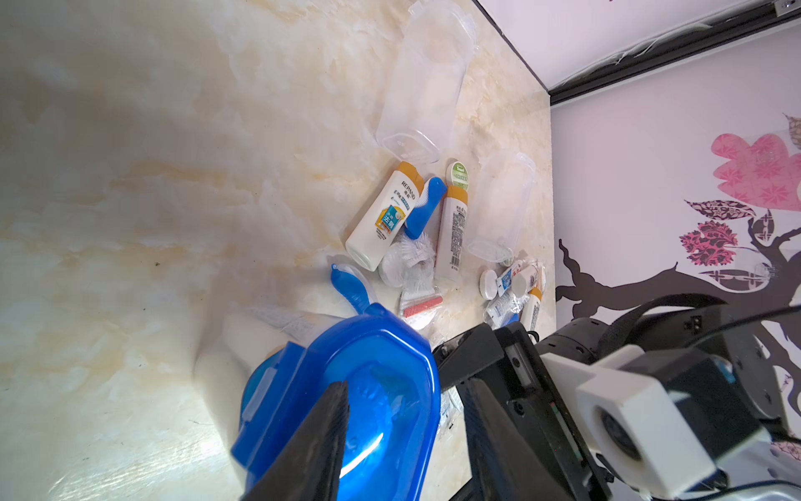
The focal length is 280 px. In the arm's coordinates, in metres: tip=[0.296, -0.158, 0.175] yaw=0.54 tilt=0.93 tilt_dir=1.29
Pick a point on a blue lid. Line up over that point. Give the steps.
Blue lid: at (371, 352)
Spot straight below the gripper: (365, 381)
Error right in the image: about 0.003 m
Error up in the image: about 0.010 m
Image right, in the arm's axes = (cos(yaw), sin(yaw)) = (cos(0.54), sin(0.54)) = (0.858, 0.514)
Image up, in the arm's axes = (-sin(yaw), cos(yaw)) = (-0.514, 0.858)
Move = error right * image right + error up * image up = 0.003 * (0.858, 0.514) + 0.010 * (-0.514, 0.858) = (-0.003, 0.010) m
Goal = tip + move = (0.296, -0.158) + (-0.003, 0.010) = (0.293, -0.148) m
Length of the move = sqrt((-0.003)^2 + 0.010^2) = 0.010 m
Already lined up (within 0.02 m)? 0.010 < 0.02, so yes
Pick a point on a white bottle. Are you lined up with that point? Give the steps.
White bottle: at (368, 242)
Spot straight below the gripper: (365, 381)
Error right in the image: about 0.093 m
Error up in the image: about 0.067 m
Image right, in the arm's axes = (cos(yaw), sin(yaw)) = (cos(0.54), sin(0.54)) = (0.858, 0.514)
Image up, in the arm's axes = (-sin(yaw), cos(yaw)) = (-0.514, 0.858)
Move = error right * image right + error up * image up = 0.093 * (0.858, 0.514) + 0.067 * (-0.514, 0.858) = (0.045, 0.105) m
Goal = tip + move = (0.296, -0.158) + (0.045, 0.105) = (0.341, -0.053) m
Length of the move = sqrt(0.045^2 + 0.105^2) = 0.114 m
Lined up (within 0.02 m)? 0.114 >= 0.02, so no
